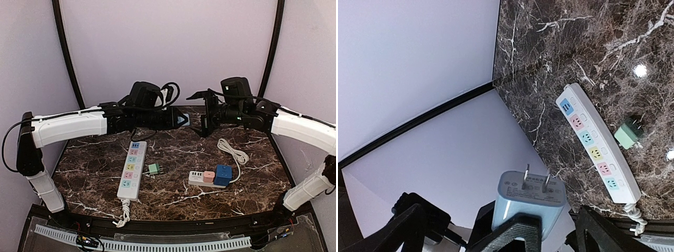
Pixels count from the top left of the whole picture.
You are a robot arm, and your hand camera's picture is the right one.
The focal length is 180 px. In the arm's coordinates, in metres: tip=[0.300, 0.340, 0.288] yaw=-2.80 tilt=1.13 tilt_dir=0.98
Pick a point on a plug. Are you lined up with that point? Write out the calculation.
Plug: at (529, 201)
Where the gripper would land, going straight down: (522, 205)
Error right in the image ≈ 0.000 m
Error up in the image ≈ 0.004 m
Image right, in the arm's axes = (cos(yaw), sin(yaw)) = (cos(-2.80), sin(-2.80)) = (-0.942, -0.335)
Image up, in the arm's axes = (-sin(yaw), cos(yaw)) = (0.335, -0.942)
Move = error right * image right + error up * image up = 0.000 * (-0.942, -0.335) + 0.004 * (0.335, -0.942) = (0.001, -0.004) m
Goal = tip + move = (0.300, 0.340) + (0.001, -0.004) = (0.301, 0.336) m
Length of the move = sqrt(0.001^2 + (-0.004)^2) = 0.004 m
Lined up (within 0.02 m)? 0.004 < 0.02, so yes
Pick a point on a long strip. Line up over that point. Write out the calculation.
Long strip: at (598, 142)
Where the gripper would land, going straight down: (522, 205)
Error right in the image ≈ -0.023 m (measured in the arm's xy plane; from this camera angle, the point appears right of the landing spot)
Error up in the image ≈ -0.204 m (measured in the arm's xy plane; from this camera angle, the point appears above the landing spot)
Image right, in the arm's axes = (cos(yaw), sin(yaw)) = (cos(-2.80), sin(-2.80)) = (-0.942, -0.335)
Image up, in the arm's axes = (-sin(yaw), cos(yaw)) = (0.335, -0.942)
Move = error right * image right + error up * image up = -0.023 * (-0.942, -0.335) + (-0.204) * (0.335, -0.942) = (-0.047, 0.200) m
Goal = tip + move = (0.300, 0.340) + (-0.047, 0.200) = (0.253, 0.540) m
Length of the move = sqrt((-0.047)^2 + 0.200^2) = 0.205 m
Lined up to begin with (within 0.02 m)? 0.205 >= 0.02, so no
